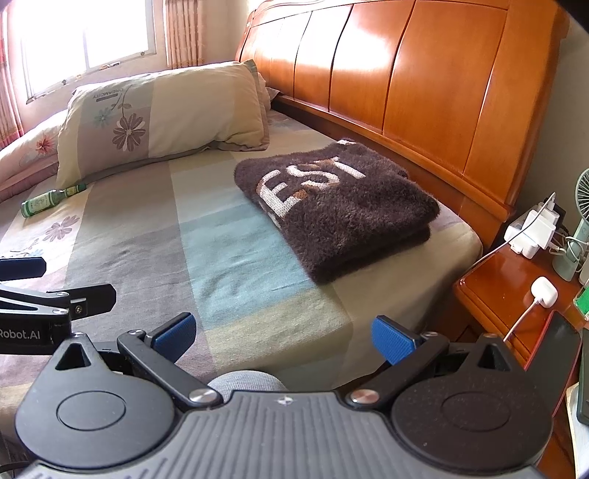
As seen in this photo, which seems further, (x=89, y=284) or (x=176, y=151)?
(x=176, y=151)

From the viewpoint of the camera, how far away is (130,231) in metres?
0.441

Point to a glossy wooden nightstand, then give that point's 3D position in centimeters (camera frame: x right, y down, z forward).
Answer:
(497, 280), at (31.6, 4.6, 32.4)

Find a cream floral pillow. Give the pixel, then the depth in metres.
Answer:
(166, 118), 0.618 metres

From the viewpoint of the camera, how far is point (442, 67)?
0.438 meters

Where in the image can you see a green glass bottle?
(48, 199)

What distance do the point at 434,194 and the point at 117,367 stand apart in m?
0.635

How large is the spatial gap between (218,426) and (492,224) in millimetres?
566

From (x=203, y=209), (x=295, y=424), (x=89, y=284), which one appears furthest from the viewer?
(x=203, y=209)

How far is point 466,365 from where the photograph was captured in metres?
0.062

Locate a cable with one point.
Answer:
(521, 317)

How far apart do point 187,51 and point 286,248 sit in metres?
2.277

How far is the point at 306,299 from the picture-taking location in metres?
0.340

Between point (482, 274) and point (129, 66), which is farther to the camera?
point (129, 66)

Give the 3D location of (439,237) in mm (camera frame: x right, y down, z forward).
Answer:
(260, -21, 421)

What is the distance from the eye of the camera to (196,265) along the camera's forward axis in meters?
0.375

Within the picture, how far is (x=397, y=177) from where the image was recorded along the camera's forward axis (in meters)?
0.400

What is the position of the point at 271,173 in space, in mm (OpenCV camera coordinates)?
(-27, -128, 447)

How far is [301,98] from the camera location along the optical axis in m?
0.918

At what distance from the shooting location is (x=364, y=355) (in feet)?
1.210

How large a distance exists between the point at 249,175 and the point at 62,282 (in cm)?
38.5
